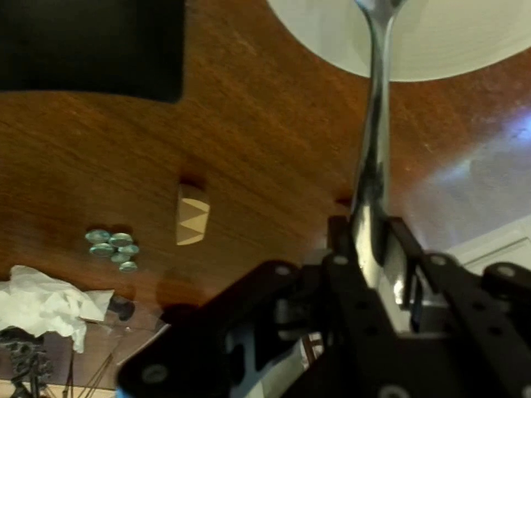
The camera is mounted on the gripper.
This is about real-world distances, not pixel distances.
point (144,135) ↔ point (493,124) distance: 11.0 inches
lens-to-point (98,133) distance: 11.1 inches
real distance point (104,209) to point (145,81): 6.8 inches
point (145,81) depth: 8.5 inches
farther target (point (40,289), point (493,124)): point (40,289)
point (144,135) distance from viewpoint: 11.4 inches
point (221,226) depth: 15.9 inches
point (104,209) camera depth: 13.9 inches
